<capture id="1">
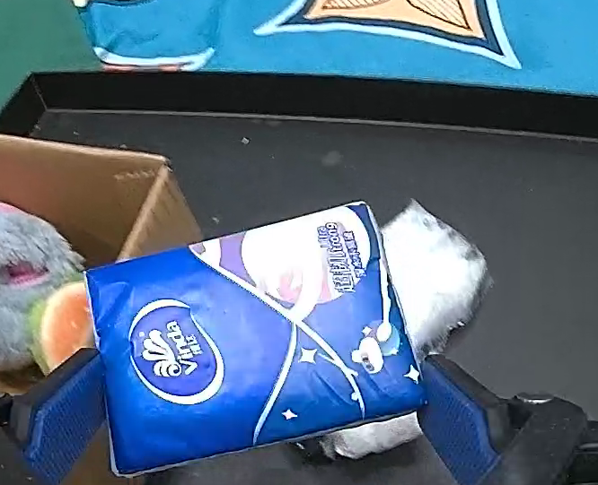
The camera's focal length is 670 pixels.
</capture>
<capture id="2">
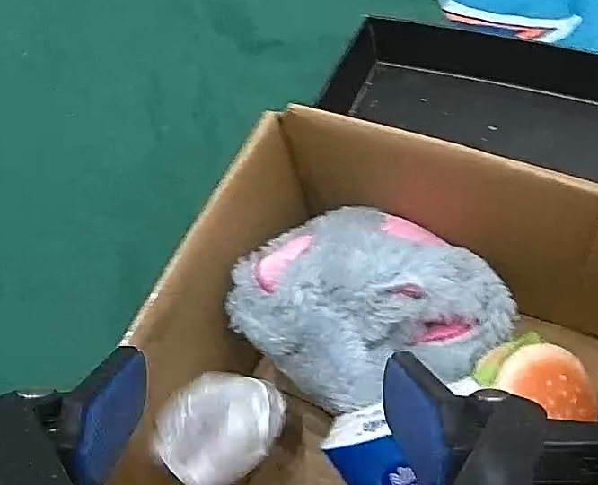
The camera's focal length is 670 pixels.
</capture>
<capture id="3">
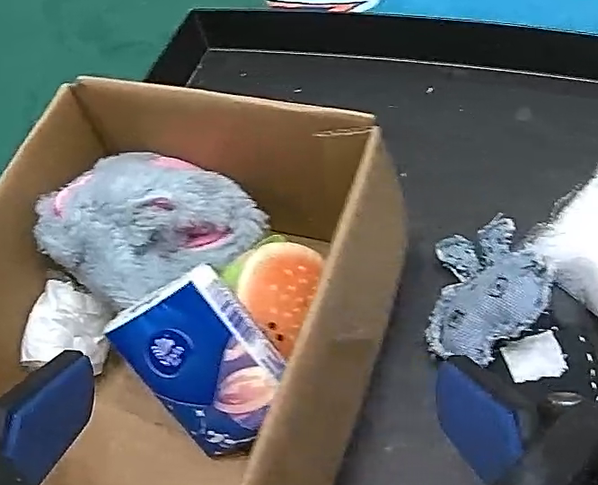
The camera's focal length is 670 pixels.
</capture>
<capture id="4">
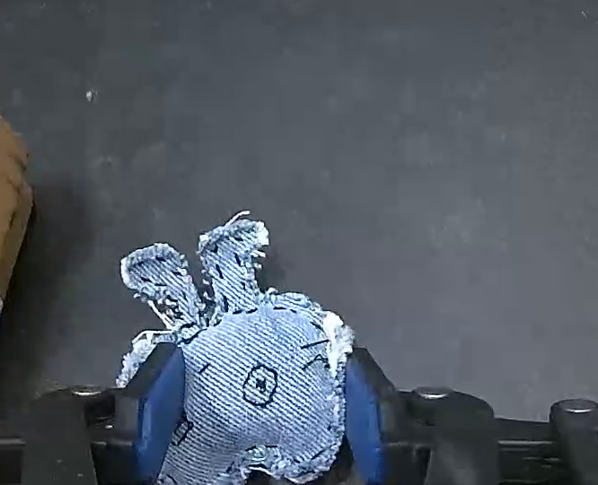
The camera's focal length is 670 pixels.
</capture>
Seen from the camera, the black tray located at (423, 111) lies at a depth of 20 centimeters.
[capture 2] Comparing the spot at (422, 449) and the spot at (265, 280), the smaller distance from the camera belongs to the spot at (422, 449).
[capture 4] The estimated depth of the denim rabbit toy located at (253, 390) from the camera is 14 centimeters.
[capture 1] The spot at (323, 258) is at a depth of 14 centimeters.
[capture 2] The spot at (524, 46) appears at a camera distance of 33 centimeters.
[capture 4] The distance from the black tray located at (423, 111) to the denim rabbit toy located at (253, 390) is 11 centimeters.
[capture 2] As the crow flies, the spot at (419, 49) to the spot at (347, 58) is 5 centimeters.
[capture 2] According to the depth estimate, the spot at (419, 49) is 36 centimeters from the camera.
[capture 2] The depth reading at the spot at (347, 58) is 35 centimeters.
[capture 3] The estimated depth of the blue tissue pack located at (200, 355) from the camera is 25 centimeters.
